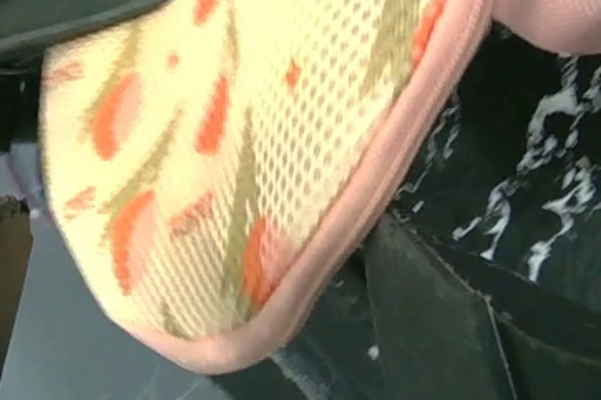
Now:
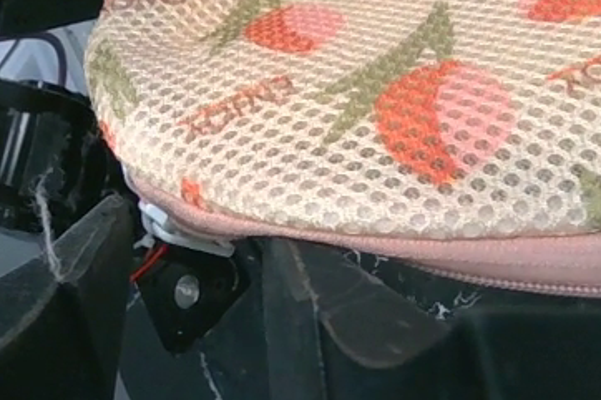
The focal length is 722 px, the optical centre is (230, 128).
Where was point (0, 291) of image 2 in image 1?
on the gripper
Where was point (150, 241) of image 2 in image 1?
hidden
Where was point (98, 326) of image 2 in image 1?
on the gripper
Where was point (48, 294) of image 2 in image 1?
on the gripper
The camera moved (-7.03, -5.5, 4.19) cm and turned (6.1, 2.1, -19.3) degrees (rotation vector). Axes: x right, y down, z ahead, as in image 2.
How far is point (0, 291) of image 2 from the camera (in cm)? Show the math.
In image 1: it moves with the camera, so can't triangulate
Depth: about 9.3 cm
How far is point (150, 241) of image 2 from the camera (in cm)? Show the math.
In image 1: hidden, so can't triangulate
Depth: about 45.5 cm
